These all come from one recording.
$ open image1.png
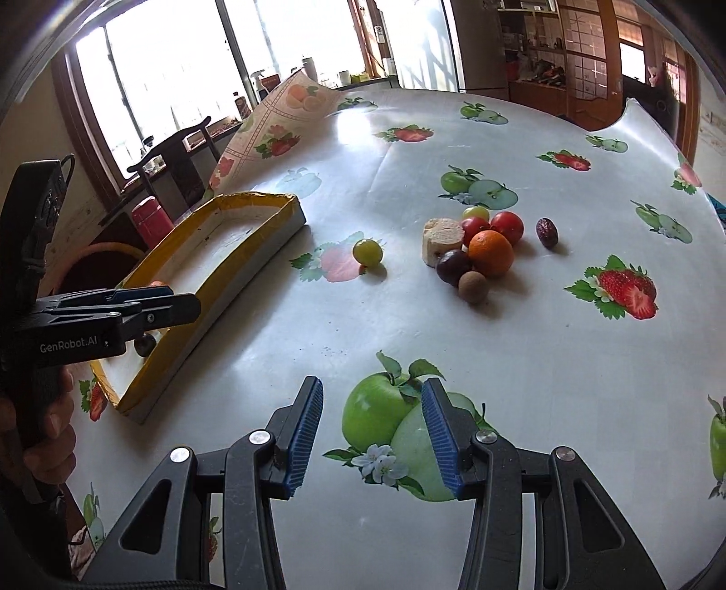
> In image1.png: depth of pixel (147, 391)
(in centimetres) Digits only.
17.4
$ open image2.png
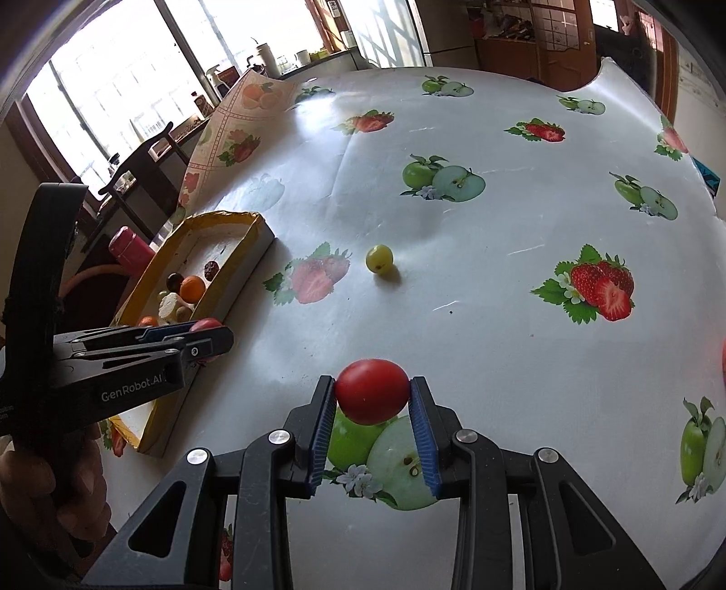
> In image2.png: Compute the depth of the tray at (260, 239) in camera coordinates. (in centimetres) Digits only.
29.1
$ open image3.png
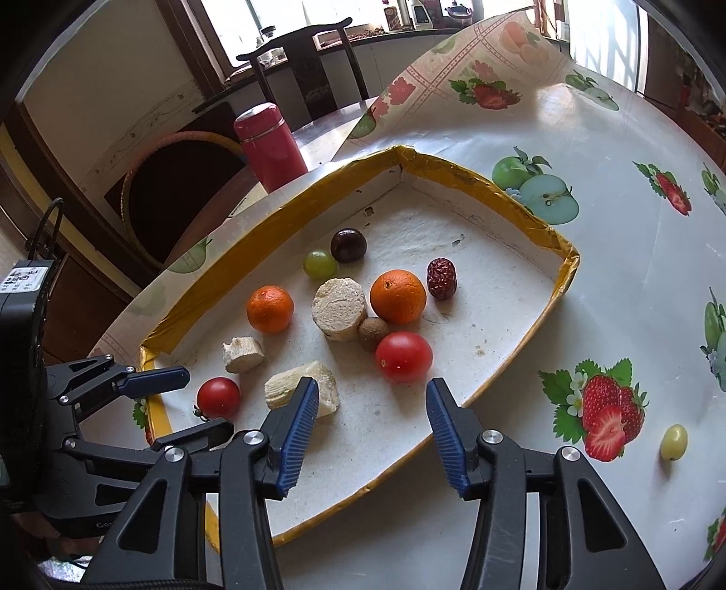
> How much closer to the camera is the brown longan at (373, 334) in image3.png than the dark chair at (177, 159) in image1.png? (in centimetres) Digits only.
73.0
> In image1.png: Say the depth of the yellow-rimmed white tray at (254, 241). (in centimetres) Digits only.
25.2
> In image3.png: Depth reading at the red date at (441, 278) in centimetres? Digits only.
17.8
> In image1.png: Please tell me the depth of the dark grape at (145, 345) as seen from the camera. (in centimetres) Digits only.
21.8
